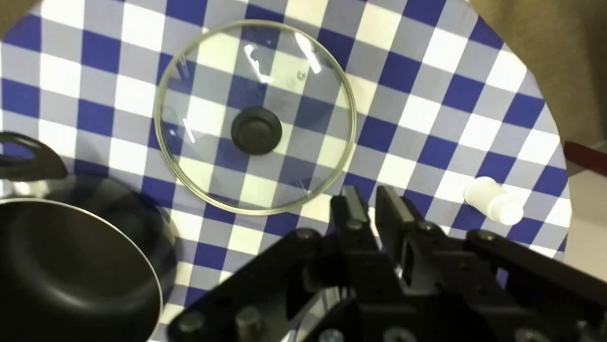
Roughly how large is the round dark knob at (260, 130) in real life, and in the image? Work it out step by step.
Physical span ≈ 5.7 cm
Opposite edges: (231, 130), (281, 130)
Span in pixels = 281 - 231 = 50 px
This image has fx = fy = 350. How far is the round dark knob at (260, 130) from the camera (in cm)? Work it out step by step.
Distance = focal length × physical span / span in pixels = 350 × 5.7 / 50 = 39.9 cm
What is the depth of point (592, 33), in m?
1.233
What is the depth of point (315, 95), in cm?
43.2
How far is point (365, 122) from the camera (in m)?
0.450
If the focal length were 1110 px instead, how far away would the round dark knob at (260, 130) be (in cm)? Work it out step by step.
Distance = focal length × physical span / span in pixels = 1110 × 5.7 / 50 = 126.5 cm
